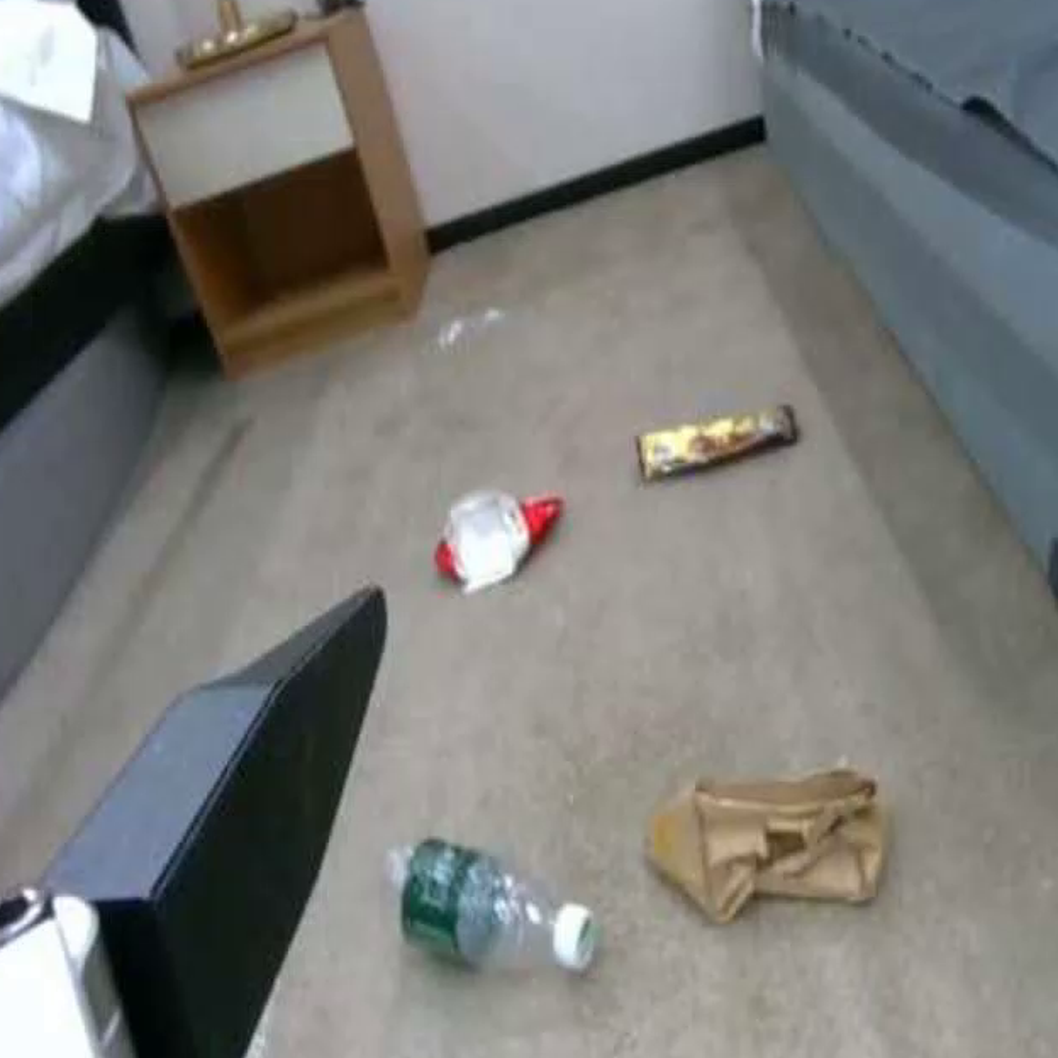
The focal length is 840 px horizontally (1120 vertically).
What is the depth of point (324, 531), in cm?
118.2
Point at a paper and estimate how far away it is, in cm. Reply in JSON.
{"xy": [768, 838], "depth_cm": 61.1}
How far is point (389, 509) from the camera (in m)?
1.177
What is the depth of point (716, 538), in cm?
94.8
